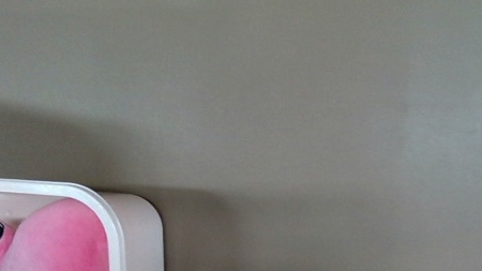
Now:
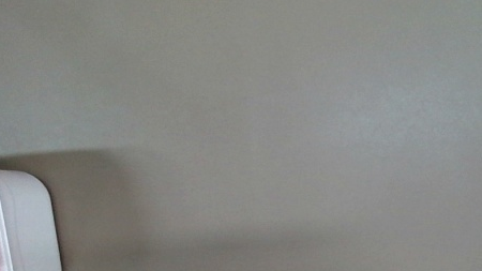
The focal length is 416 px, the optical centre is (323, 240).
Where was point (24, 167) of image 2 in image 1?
[139, 192]
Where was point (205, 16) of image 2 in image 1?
[371, 36]
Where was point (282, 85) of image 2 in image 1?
[453, 127]
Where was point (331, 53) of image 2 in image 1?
out of view
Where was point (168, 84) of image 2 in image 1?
[315, 112]
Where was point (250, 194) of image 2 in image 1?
[392, 250]
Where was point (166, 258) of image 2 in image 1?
out of view
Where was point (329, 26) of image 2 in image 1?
out of view
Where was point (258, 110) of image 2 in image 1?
[419, 155]
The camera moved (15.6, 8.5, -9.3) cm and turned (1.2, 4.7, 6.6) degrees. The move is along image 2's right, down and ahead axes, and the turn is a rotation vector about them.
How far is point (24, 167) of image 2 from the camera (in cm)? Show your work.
Match in image 1: (139, 192)
Lens distortion: too large to triangulate
Estimated depth: about 62.7 cm
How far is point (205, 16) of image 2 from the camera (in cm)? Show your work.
Match in image 1: (371, 36)
Lens distortion: small
Corrected for the turn = (371, 36) rotated by (-1.2, -4.7, -6.6) degrees = (314, 45)
Disparity in x = 314 - 205 = 109 px
Pixels from centre = 314 - 323 = -9 px
Depth = (focal length * move right - pixels from centre * move ahead) / disparity = (416 * 15.6 - (-9) * (-9.3)) / 109 = (6489.6 - 83.7) / 109 = 6405.9 / 109 = 58.8 cm
